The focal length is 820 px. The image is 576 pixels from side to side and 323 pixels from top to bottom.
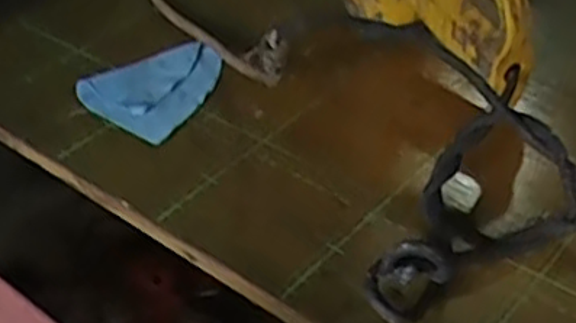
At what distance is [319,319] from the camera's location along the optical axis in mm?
440

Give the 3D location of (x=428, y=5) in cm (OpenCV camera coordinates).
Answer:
(9.9, -11.0, 58.3)

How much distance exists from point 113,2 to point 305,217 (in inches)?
13.06

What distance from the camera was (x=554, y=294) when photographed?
43.5cm

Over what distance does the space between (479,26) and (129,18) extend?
12.16 inches

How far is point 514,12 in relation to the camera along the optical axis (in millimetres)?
513

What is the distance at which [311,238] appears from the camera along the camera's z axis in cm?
48.1

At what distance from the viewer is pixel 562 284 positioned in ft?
1.45

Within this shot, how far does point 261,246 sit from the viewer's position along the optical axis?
1.560 feet

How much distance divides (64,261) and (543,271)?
87.0 centimetres

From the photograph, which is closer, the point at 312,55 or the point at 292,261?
the point at 292,261

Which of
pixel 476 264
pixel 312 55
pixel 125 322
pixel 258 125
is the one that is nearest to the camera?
pixel 476 264

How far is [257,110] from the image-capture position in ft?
1.91

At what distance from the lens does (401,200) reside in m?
0.50

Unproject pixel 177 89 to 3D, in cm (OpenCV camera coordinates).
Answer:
(-8.2, -5.4, 61.0)

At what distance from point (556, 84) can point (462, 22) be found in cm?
8.1

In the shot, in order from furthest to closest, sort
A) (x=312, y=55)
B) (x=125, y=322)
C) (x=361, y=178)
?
(x=125, y=322)
(x=312, y=55)
(x=361, y=178)

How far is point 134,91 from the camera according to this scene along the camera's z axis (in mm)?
607

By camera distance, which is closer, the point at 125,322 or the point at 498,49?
the point at 498,49

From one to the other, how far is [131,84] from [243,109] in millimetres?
89

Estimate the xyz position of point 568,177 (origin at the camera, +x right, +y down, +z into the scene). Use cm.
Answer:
(15.5, 0.9, 46.1)

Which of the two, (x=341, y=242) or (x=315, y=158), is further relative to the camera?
(x=315, y=158)

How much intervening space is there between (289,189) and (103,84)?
0.601ft
